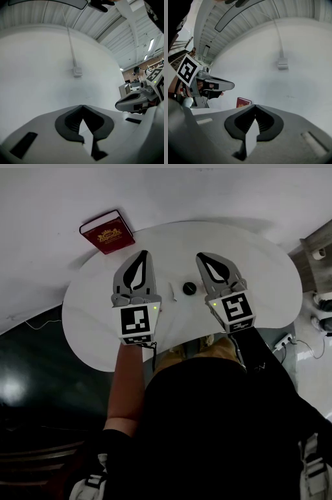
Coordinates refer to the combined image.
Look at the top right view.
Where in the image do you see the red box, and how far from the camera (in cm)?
(243, 102), 43.9 cm

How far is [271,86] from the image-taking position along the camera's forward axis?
14.63 inches

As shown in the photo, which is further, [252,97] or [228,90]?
[228,90]

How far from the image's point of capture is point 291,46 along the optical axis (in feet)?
0.970

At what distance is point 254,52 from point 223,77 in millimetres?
748

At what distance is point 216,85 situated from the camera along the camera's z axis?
5.28 inches

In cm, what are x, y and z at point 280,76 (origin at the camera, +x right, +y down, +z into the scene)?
(24.5, -4.2, 34.0)

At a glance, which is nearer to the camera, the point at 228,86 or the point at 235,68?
the point at 228,86

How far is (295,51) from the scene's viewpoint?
272 mm

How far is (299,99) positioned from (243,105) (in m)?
0.463

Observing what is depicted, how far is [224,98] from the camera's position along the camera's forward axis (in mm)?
777

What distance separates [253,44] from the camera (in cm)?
59.8

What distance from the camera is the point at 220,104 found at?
85.2cm

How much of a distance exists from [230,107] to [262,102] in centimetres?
49.8

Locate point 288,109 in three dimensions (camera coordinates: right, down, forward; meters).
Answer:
(0.277, 0.209, 0.261)

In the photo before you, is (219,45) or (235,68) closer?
(235,68)

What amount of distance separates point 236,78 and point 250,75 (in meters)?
0.244

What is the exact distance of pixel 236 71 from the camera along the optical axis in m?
0.698
